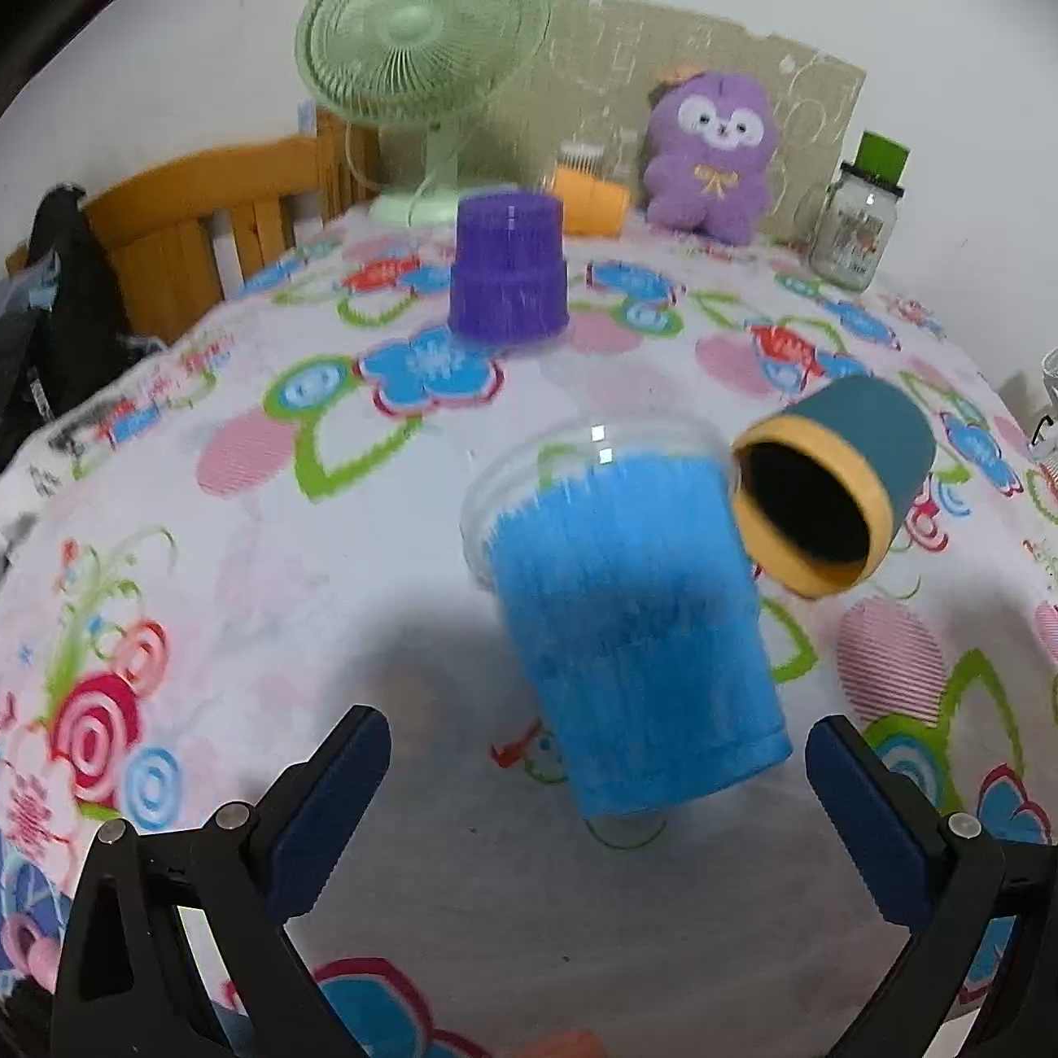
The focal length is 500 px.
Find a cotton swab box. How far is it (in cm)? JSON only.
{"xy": [601, 534], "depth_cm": 10.6}
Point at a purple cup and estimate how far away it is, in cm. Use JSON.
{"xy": [510, 269], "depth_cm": 20.9}
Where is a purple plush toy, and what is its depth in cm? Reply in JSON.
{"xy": [701, 185], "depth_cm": 39.3}
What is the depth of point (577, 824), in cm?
12.4
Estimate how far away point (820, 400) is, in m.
0.171
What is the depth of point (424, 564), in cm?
16.6
